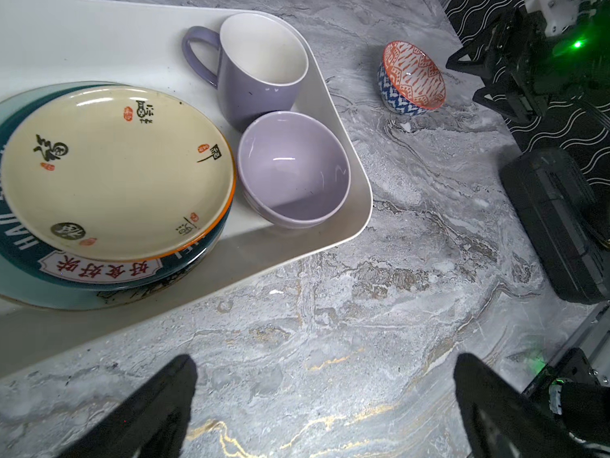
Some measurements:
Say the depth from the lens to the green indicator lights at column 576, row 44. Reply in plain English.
From where the picture was taken, the green indicator lights at column 576, row 44 are about 252 millimeters away.
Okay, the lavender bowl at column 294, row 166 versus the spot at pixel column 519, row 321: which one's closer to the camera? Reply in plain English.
Comparing the lavender bowl at column 294, row 166 with the spot at pixel column 519, row 321, the nearer to the camera is the lavender bowl at column 294, row 166.
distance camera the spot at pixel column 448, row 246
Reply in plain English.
Looking through the camera, the spot at pixel column 448, row 246 is about 391 millimeters away.
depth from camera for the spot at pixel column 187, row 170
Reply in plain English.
The spot at pixel column 187, row 170 has a depth from the camera of 264 millimeters.
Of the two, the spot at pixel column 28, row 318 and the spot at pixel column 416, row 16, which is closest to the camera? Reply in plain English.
Comparing the spot at pixel column 28, row 318 with the spot at pixel column 416, row 16, the nearer to the camera is the spot at pixel column 28, row 318.
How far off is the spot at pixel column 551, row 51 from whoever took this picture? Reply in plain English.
The image puts the spot at pixel column 551, row 51 at a depth of 269 millimeters.
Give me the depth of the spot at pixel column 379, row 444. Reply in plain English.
From the viewpoint of this photo, the spot at pixel column 379, row 444 is 283 millimeters away.
